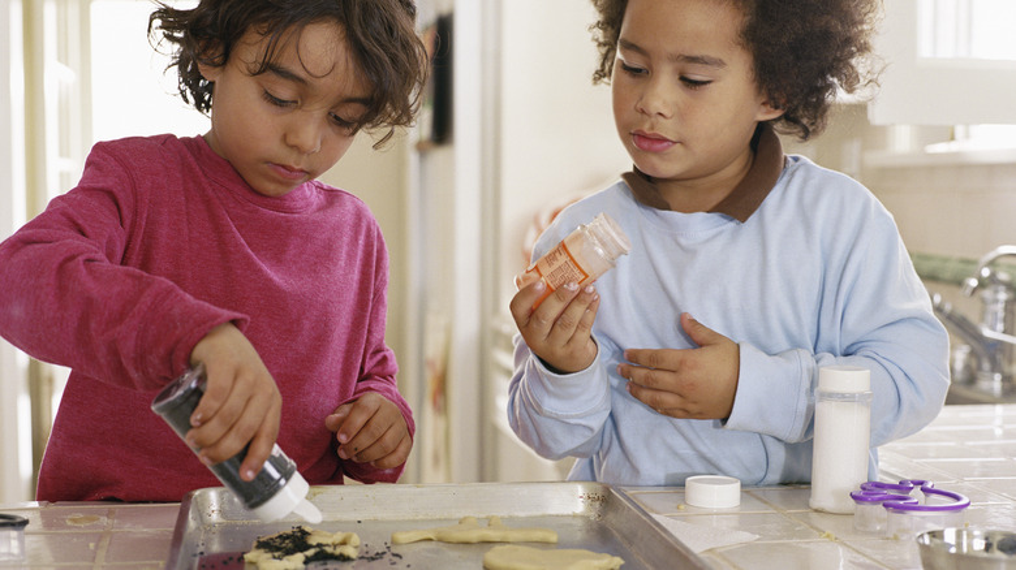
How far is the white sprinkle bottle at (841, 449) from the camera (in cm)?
88.7
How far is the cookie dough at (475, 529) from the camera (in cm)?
82.8
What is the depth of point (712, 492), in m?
0.905
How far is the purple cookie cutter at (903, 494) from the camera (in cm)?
83.1
